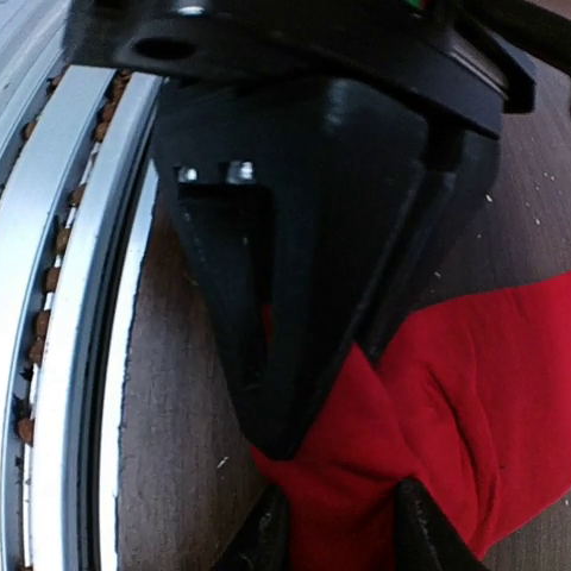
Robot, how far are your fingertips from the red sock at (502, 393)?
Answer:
Approximately 7.1 cm
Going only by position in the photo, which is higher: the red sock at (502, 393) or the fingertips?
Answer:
The red sock at (502, 393)
